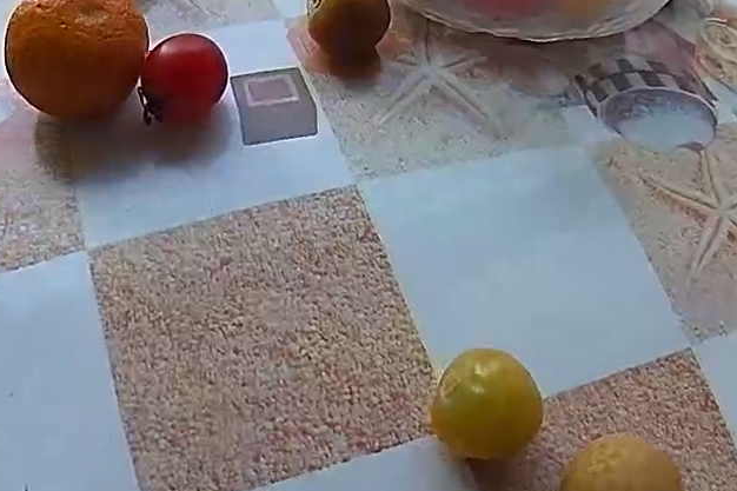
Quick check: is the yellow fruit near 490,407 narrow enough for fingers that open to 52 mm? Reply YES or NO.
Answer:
YES
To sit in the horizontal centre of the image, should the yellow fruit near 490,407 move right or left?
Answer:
left
